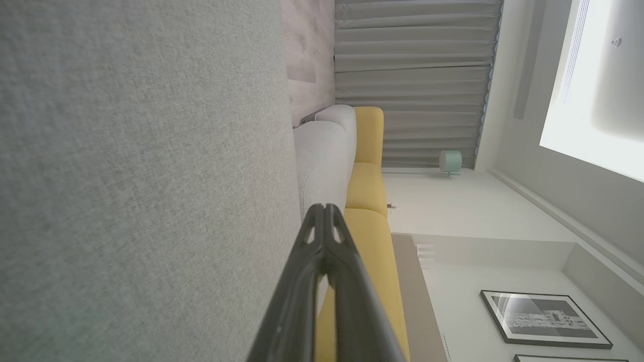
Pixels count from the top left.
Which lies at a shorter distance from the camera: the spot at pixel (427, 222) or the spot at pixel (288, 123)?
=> the spot at pixel (288, 123)
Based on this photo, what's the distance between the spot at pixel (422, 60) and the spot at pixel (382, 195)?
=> 6.8 feet
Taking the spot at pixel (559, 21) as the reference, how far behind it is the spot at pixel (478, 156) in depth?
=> 3.5 feet
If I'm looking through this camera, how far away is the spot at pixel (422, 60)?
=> 9.9 feet
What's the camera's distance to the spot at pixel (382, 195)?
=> 6.6 feet
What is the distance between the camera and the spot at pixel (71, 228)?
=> 0.3 feet
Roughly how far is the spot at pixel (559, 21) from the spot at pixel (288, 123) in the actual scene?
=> 10.8 feet
